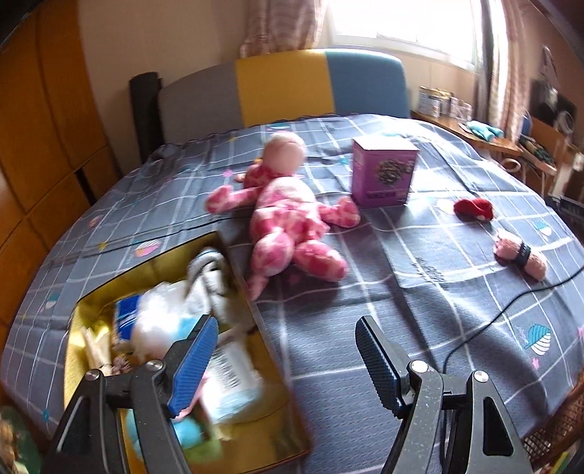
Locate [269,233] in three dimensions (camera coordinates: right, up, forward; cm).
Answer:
(-2.6, 0.3, 26.0)

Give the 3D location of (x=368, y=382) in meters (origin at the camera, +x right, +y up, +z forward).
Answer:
(0.075, -0.137, 0.183)

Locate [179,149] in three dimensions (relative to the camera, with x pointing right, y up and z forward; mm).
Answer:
(-458, 372, 839)

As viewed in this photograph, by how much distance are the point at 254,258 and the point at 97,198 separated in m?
1.21

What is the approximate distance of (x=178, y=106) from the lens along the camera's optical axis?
82.1 cm

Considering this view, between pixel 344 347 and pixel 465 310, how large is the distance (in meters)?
0.16

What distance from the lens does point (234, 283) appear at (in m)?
0.27

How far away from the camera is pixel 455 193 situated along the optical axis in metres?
0.43

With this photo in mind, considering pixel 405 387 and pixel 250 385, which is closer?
pixel 405 387

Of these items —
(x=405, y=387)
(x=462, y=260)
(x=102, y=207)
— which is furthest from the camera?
(x=102, y=207)

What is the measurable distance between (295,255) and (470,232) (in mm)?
335

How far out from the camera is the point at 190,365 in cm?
7.4

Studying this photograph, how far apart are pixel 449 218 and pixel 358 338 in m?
0.39

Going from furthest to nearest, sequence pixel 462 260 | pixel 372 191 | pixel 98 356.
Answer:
pixel 372 191 → pixel 462 260 → pixel 98 356

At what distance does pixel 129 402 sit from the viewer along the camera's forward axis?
0.167 ft

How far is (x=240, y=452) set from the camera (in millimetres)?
139

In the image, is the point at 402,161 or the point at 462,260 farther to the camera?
the point at 402,161

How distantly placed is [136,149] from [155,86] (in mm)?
432

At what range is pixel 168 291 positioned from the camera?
0.21 metres

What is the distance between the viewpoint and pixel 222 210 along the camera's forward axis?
0.31 meters

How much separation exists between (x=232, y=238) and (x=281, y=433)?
28.9cm

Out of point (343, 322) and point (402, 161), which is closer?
point (343, 322)

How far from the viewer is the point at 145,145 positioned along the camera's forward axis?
0.92 m
